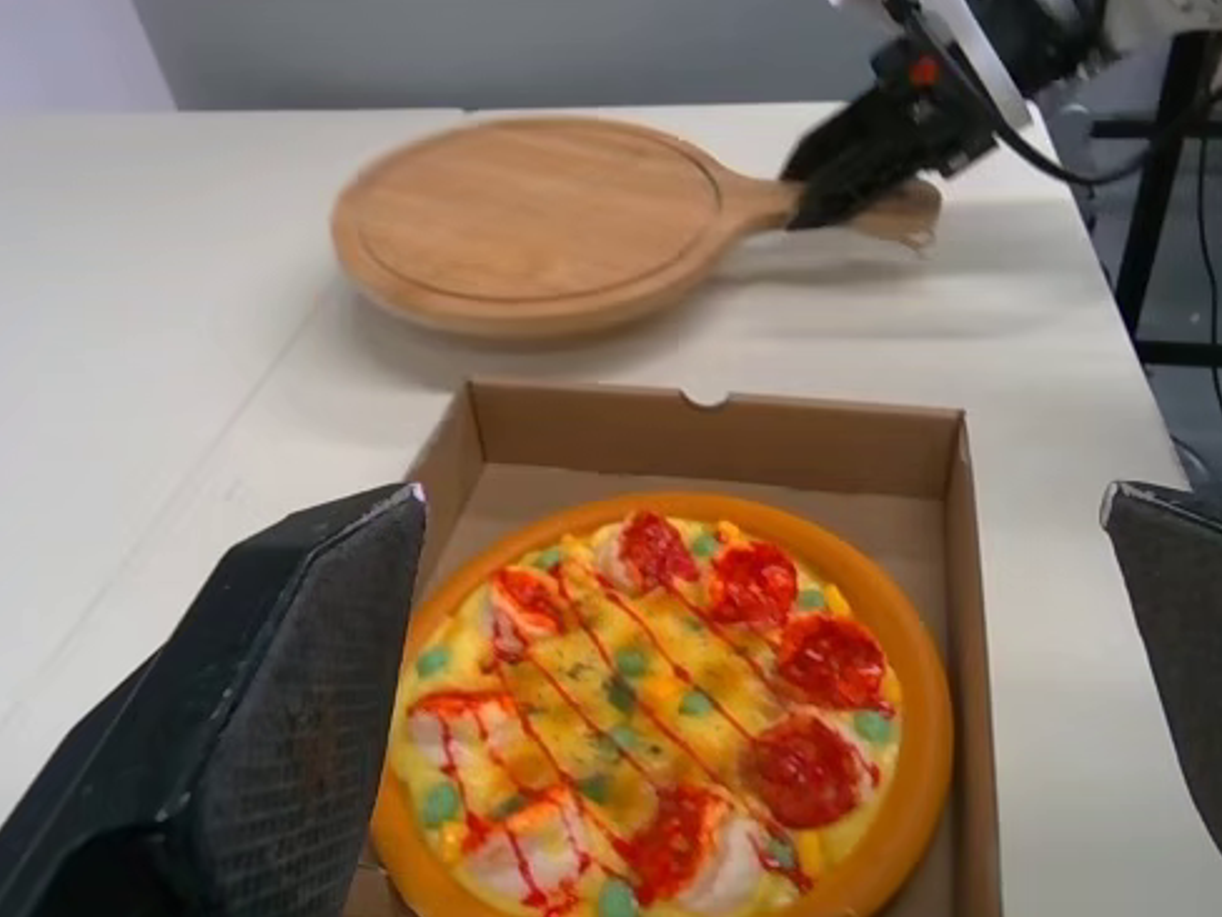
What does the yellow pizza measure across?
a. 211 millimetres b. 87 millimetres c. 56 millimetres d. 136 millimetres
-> d.
